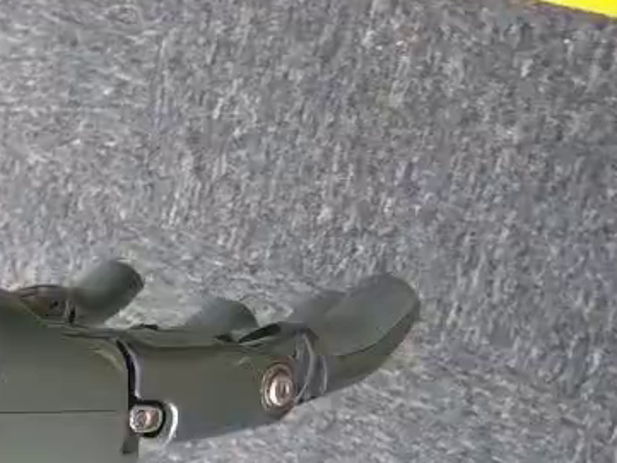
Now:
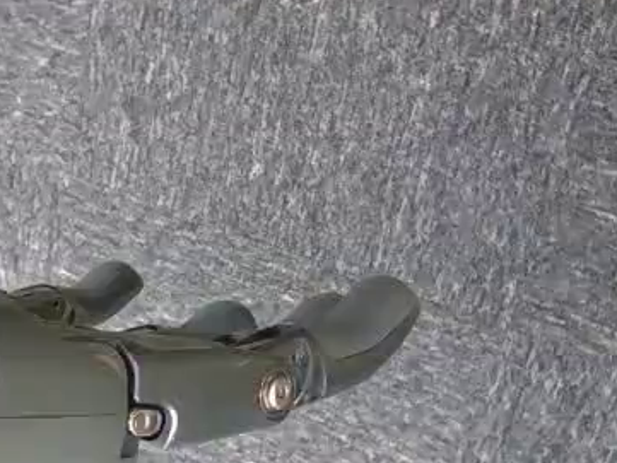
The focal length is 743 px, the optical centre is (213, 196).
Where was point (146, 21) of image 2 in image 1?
[217, 55]
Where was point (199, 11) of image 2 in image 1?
[273, 47]
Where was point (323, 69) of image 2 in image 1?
[403, 114]
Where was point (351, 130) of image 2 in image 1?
[429, 179]
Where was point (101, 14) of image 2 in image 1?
[171, 46]
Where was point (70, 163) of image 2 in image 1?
[129, 196]
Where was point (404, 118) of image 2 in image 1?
[487, 170]
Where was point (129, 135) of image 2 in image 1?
[191, 171]
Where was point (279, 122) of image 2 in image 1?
[352, 166]
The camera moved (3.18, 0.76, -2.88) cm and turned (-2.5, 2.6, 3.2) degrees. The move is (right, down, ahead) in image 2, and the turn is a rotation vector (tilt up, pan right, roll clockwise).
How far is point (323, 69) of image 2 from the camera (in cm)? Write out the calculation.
Match in image 1: (403, 114)
Lens distortion: small
With the camera's turn undone = (403, 114) rotated by (2.5, -2.6, -3.2) degrees = (363, 73)
Parallax in x = 363 - 323 = 40 px
Pixels from centre = 363 - 213 = 150 px
Depth = (focal length * move right - pixels from centre * move ahead) / parallax = (743 * 3.18 - 150 * (-2.88)) / 40 = (2362.74 - (-432)) / 40 = 2794.74 / 40 = 69.9 cm
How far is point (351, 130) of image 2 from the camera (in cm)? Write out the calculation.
Match in image 1: (429, 179)
Lens distortion: small
With the camera's turn undone = (429, 179) rotated by (2.5, -2.6, -3.2) degrees = (391, 136)
Parallax in x = 391 - 351 = 40 px
Pixels from centre = 391 - 213 = 178 px
Depth = (focal length * move right - pixels from centre * move ahead) / parallax = (743 * 3.18 - 178 * (-2.88)) / 40 = (2362.74 - (-512.64)) / 40 = 2875.38 / 40 = 71.9 cm
